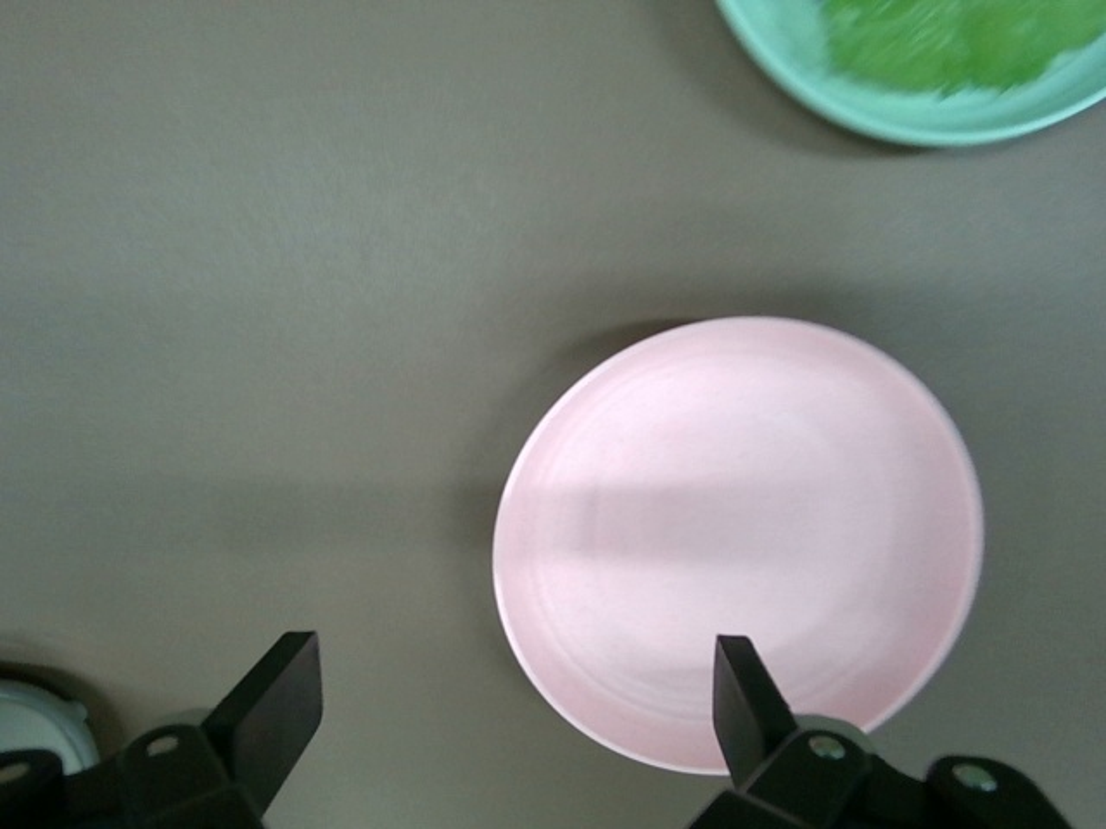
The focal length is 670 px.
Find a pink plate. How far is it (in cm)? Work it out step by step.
Position in the image: (738, 541)
Edges: (499, 611), (973, 470)
Size in the image = √((973 − 499)² + (611 − 470)²) = 495 px
Actual size ≈ 20.3 cm
Depth = focal length × actual size ÷ size in the image = 670 × 20.3 ÷ 495 = 27.5 cm
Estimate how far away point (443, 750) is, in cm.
32.6
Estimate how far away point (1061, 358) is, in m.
0.283
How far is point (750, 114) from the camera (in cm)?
26.4
